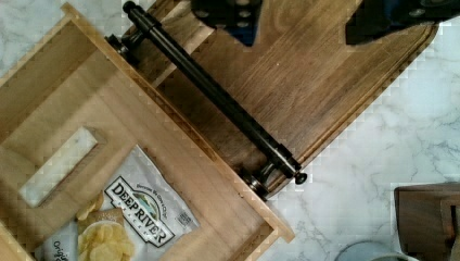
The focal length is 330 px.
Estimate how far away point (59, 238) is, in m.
0.411
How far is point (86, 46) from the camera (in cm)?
44.6
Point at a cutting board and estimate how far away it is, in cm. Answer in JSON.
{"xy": [304, 92], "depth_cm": 46.3}
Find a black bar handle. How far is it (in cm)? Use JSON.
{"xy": [212, 90], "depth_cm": 39.7}
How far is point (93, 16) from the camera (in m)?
0.493
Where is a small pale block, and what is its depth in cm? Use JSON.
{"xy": [56, 165], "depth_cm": 41.8}
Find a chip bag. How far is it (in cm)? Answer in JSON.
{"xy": [136, 209], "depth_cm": 41.4}
